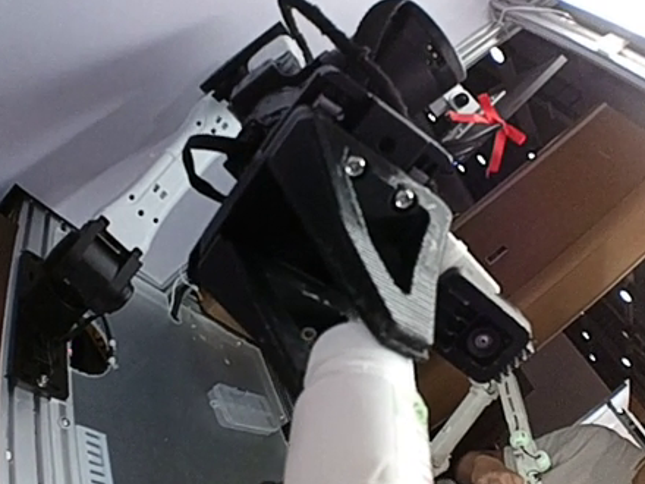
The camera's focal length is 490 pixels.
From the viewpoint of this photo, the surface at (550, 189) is 2.686 meters away.
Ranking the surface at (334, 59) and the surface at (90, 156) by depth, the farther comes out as the surface at (90, 156).
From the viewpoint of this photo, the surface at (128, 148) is 0.635 meters away.
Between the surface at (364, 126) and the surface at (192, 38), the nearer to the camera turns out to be the surface at (364, 126).
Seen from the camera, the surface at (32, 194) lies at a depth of 0.614 meters.
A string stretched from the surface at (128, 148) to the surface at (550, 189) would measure 2.612 meters.
